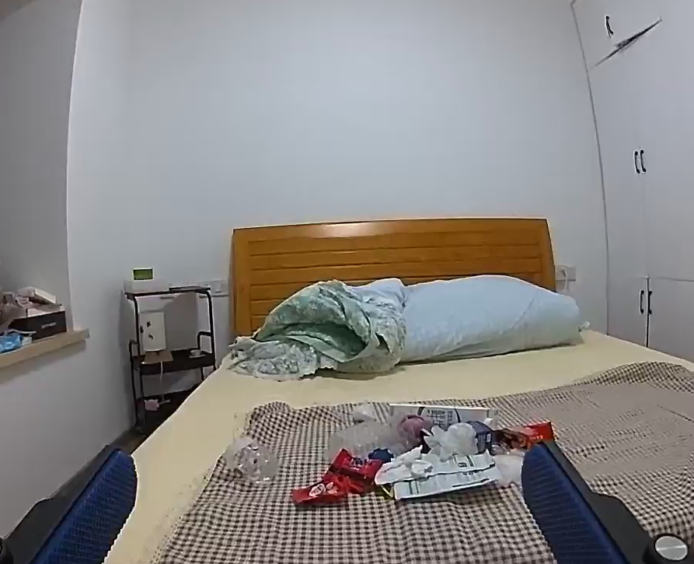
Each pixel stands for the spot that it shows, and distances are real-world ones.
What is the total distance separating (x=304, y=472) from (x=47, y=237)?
1508 mm

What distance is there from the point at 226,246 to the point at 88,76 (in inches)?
44.63

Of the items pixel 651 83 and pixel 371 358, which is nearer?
pixel 371 358

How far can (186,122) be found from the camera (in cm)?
242.7

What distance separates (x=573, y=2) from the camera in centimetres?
252.2

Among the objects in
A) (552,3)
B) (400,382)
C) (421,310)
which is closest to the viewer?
(400,382)

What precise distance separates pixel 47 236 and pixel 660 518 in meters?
2.09

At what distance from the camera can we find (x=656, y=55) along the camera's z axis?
6.087 feet

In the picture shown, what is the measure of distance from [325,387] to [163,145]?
5.599 ft

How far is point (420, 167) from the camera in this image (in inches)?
99.98

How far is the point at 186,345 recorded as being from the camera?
7.630 feet

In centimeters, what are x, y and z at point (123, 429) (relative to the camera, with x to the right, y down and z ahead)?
(-108.1, 70.0, 206.2)

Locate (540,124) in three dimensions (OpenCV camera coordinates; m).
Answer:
(1.151, -0.944, 2.589)

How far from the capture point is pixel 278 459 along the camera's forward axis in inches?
34.46

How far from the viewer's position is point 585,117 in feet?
8.55

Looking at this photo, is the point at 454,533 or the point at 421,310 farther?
the point at 421,310

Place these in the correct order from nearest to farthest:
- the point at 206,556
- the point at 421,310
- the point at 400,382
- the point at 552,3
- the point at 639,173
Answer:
the point at 206,556 → the point at 400,382 → the point at 421,310 → the point at 639,173 → the point at 552,3

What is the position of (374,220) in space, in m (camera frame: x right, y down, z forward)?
(0.142, -0.319, 2.479)

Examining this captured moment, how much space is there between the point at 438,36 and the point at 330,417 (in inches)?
92.52

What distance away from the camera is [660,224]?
2.08m

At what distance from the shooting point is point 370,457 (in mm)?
799

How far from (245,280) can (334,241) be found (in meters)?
0.49

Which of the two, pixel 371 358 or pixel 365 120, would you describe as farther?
pixel 365 120
